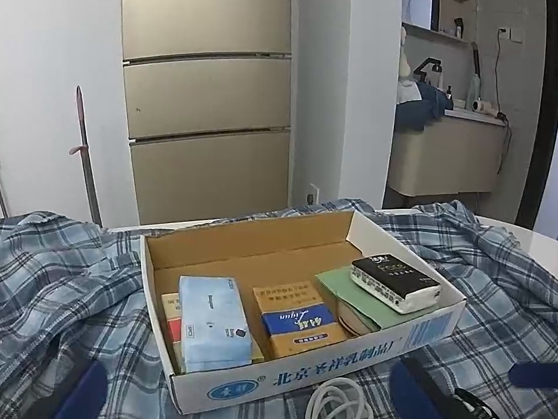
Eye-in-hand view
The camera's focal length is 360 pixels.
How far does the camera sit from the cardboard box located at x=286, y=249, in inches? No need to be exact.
About 16 inches from the camera.
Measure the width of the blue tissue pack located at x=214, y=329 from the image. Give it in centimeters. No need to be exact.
Close to 4 centimeters.
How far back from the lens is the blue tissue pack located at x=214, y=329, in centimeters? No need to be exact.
Estimated at 21 centimeters.
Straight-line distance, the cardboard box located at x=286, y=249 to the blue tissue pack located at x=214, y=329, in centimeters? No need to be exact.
Around 20 centimeters, point to point.
